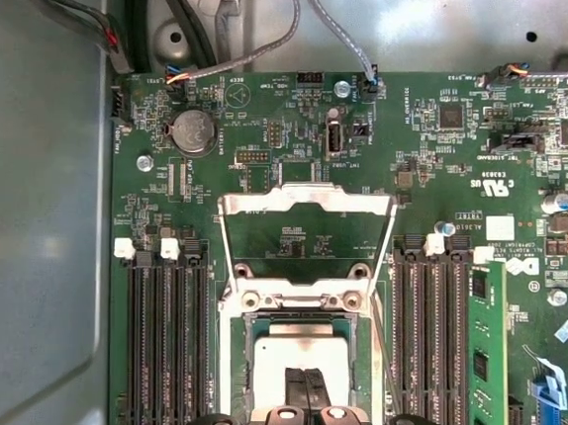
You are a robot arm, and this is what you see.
the green motherboard at pixel (x=440, y=178) depth (metres): 0.186
closer: the cpu cover at pixel (x=307, y=199) or the spot at pixel (x=492, y=231): cpu cover at pixel (x=307, y=199)
straight-line distance the spot at pixel (x=176, y=277) to the cpu cover at pixel (x=307, y=199) (metres): 0.085
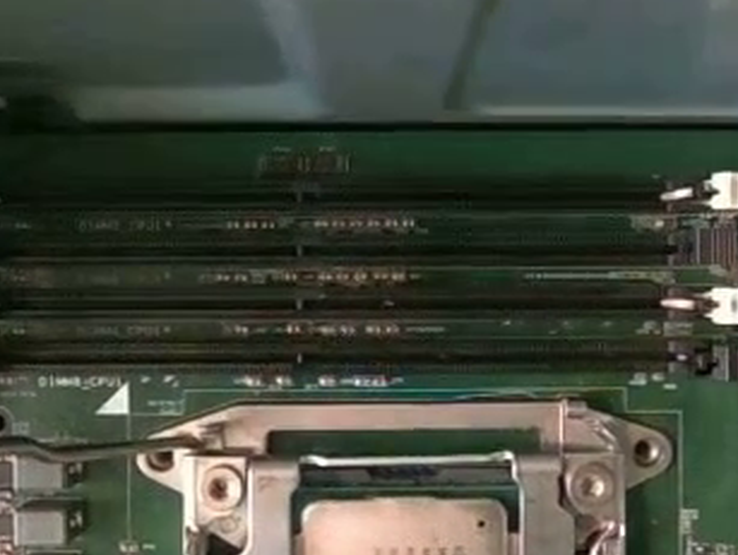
the cpu cover at pixel (x=376, y=462) depth (metres): 0.180
straight-line distance the spot at pixel (x=49, y=147) to the cpu cover at pixel (x=376, y=462) (metres): 0.088
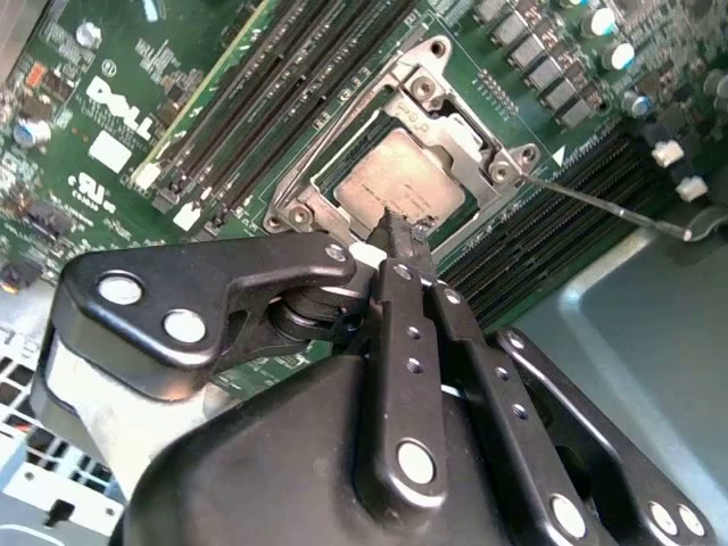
the cpu cover at pixel (x=456, y=135) depth (metres): 0.168
straight-line distance the spot at pixel (x=40, y=342) to the cpu cover at pixel (x=456, y=135) (metres): 0.238
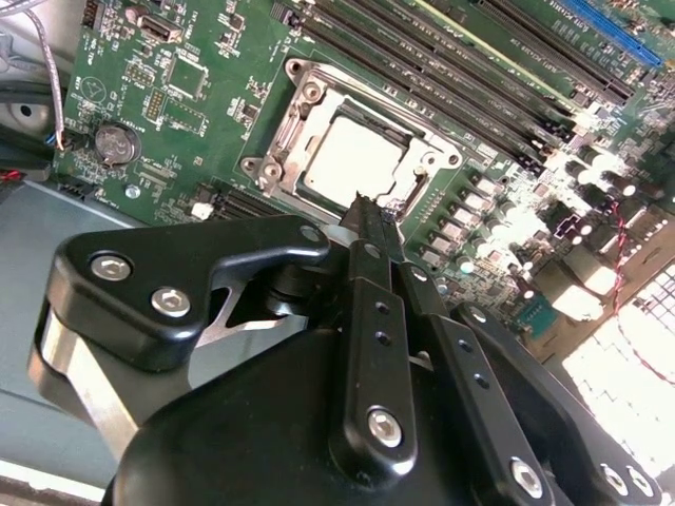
the cpu cover at pixel (x=290, y=132) depth (metres): 0.210
straight-line distance the cpu cover at pixel (x=290, y=132) to the spot at pixel (x=139, y=45) (metres): 0.082
